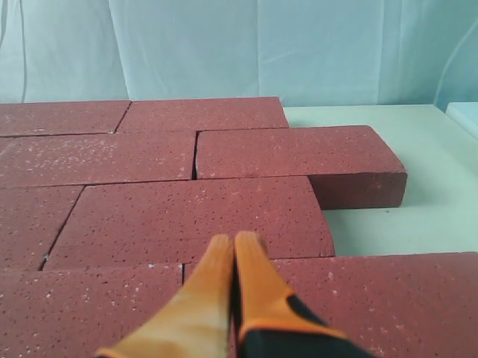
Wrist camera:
To center the gripper on the paved red bricks near (193, 213), go left or right? Answer: Left, that's it.
From the fingertips, how far forward (along the gripper axis) is the paved red bricks near (193, 213)? (Unit: centimeters) Answer: 20.9 centimetres ahead.
